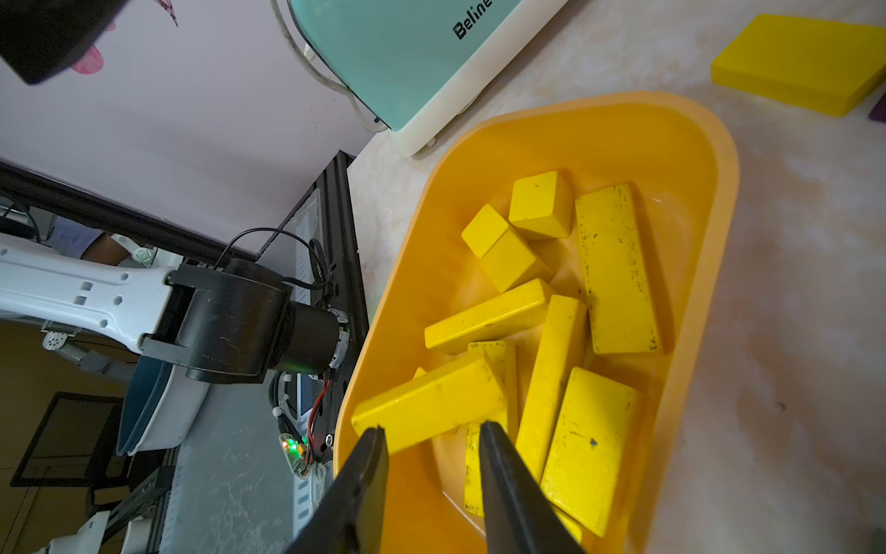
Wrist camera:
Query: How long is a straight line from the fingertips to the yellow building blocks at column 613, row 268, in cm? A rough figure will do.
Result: The fingertips are 14 cm from the yellow building blocks at column 613, row 268.
